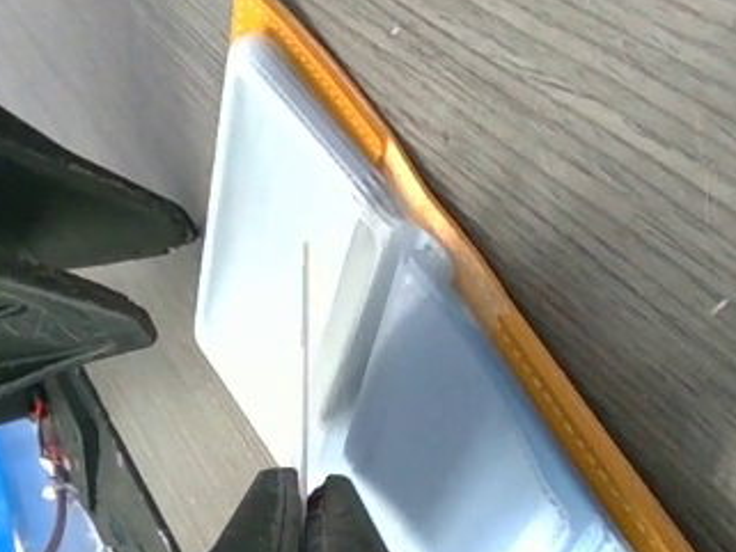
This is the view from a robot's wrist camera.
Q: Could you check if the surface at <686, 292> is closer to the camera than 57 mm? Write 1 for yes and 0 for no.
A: 0
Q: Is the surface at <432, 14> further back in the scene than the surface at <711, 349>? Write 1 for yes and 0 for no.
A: 1
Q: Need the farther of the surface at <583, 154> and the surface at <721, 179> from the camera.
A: surface at <583, 154>
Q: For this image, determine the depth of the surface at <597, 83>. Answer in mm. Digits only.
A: 138
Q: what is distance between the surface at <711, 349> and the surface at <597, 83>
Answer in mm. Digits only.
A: 39
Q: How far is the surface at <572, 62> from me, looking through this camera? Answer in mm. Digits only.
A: 142
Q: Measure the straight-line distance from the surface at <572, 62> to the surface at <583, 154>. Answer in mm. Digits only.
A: 13
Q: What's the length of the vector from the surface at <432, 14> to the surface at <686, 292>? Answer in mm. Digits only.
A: 65
